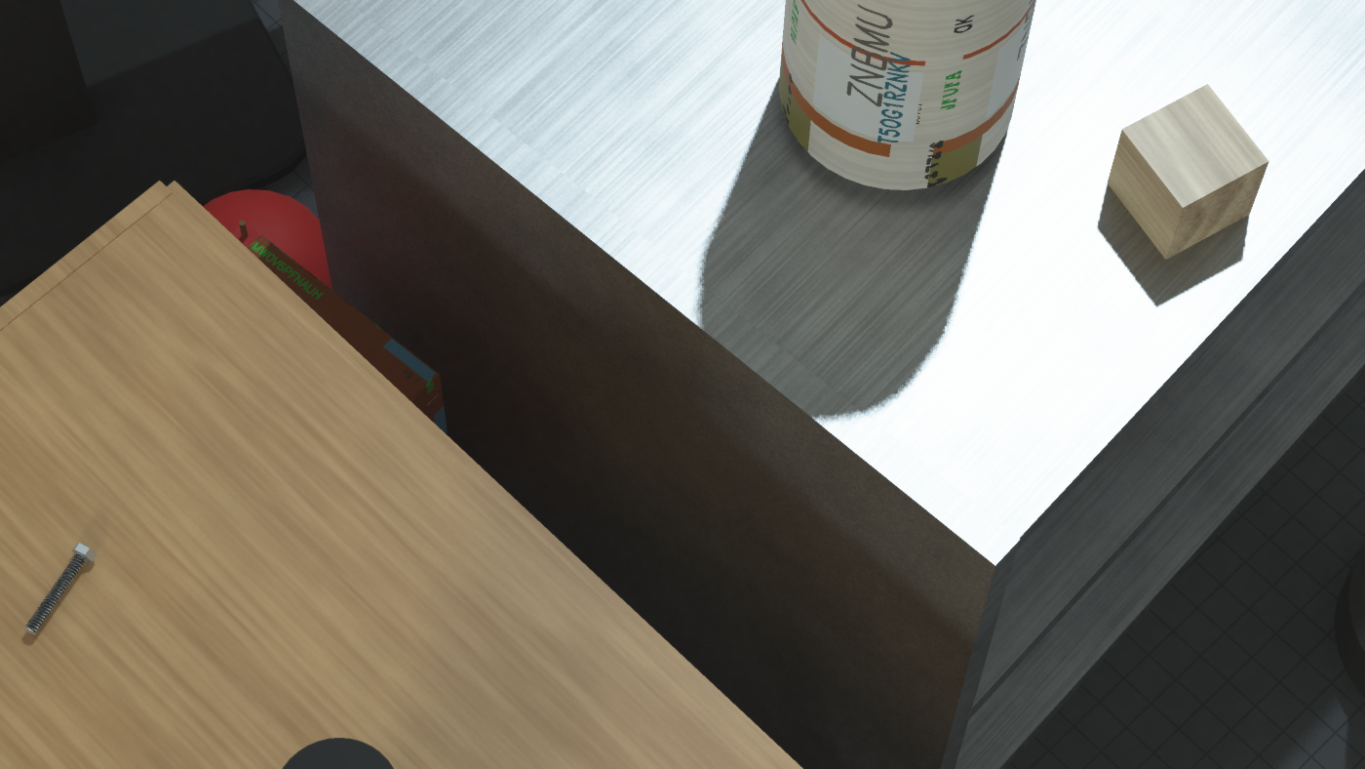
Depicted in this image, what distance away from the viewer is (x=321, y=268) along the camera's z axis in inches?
46.78

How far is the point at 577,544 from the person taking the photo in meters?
1.139

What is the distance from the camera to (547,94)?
93.7 cm

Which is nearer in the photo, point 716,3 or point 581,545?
point 716,3

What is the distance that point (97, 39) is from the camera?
50.41 inches

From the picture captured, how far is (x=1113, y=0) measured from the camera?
0.956 meters

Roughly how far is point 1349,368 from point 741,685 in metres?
0.293

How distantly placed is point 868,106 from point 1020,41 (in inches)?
1.89

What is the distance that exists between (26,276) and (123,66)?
106 millimetres

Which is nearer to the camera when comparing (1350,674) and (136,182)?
(1350,674)

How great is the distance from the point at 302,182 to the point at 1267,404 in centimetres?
40.9

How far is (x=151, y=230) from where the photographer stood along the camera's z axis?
0.936 meters

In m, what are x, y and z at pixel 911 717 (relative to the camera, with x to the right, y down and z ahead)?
(0.077, 0.112, 1.009)

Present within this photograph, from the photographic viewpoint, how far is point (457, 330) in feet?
3.487

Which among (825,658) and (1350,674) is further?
(1350,674)

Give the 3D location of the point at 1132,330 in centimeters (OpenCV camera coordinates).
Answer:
(13.5, -1.6, 90.2)

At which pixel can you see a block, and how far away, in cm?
(1187, 171), 89.1 cm

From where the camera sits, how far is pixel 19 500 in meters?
0.894
